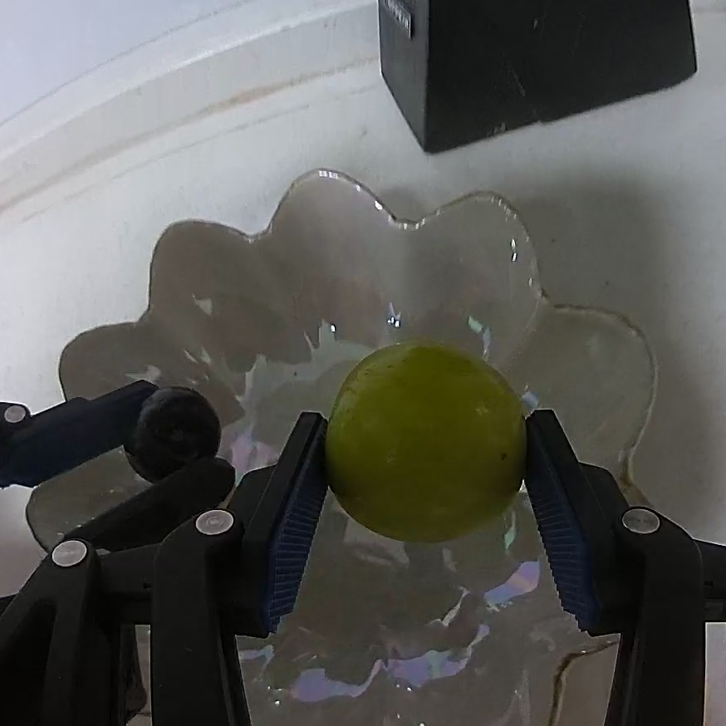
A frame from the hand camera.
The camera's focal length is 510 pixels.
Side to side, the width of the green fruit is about 4.4 centimetres.
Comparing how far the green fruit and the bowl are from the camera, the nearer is the green fruit.
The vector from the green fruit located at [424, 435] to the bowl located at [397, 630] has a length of 9.1 centimetres.
